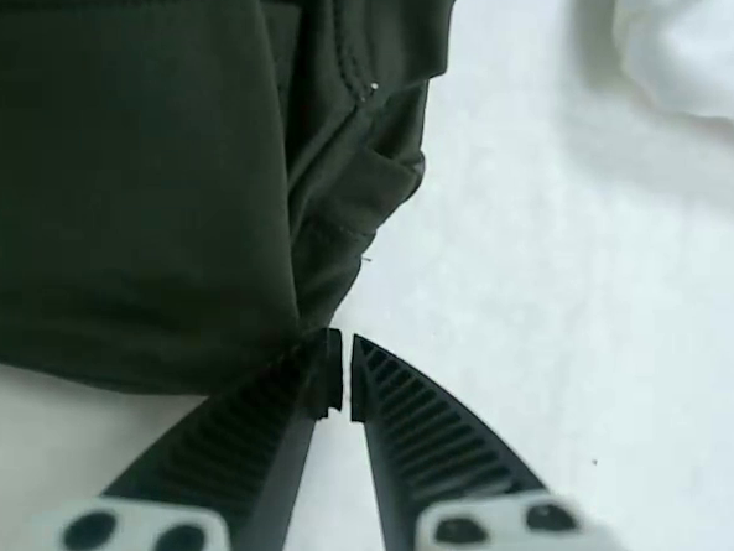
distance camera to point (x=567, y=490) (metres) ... 0.14
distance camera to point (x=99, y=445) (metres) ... 0.12
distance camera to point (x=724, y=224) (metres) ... 0.15
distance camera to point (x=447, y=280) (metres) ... 0.13
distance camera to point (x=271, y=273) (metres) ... 0.12
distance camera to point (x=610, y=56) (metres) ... 0.14
